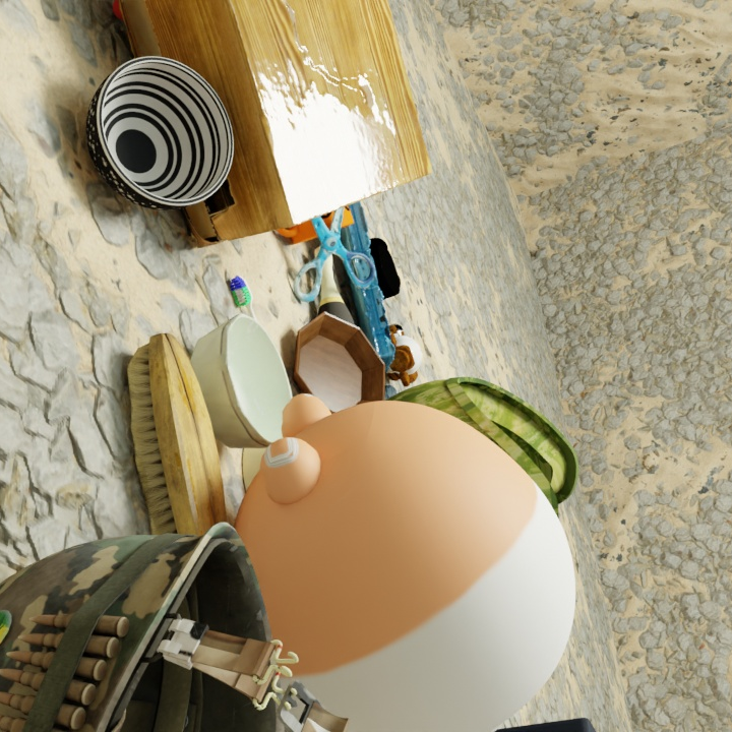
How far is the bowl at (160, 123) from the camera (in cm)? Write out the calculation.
Edges: (160, 56), (160, 209)
Physical size across the view: about 12.5 cm
Size in the image = 209 - 56 = 153 px
Focal length: about 930 px
Depth = focal length * physical size / size in the image = 930 * 12.5 / 153 = 76.0 cm
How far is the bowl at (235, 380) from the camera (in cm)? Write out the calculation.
Edges: (224, 323), (267, 446)
Physical size across the view: about 11.1 cm
Size in the image = sqrt((267 - 224)^2 + (446 - 323)^2) = 130 px
Depth = focal length * physical size / size in the image = 930 * 11.1 / 130 = 79.4 cm
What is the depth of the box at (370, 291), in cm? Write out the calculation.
Edges: (348, 206), (385, 365)
Physical size across the view: about 21.5 cm
Size in the image = sqrt((385 - 348)^2 + (365 - 206)^2) = 163 px
Depth = focal length * physical size / size in the image = 930 * 21.5 / 163 = 122.7 cm
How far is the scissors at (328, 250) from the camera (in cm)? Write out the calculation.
Edges: (315, 217), (315, 301)
Physical size across the view: about 9.8 cm
Size in the image = 301 - 217 = 84 px
Depth = focal length * physical size / size in the image = 930 * 9.8 / 84 = 108.5 cm
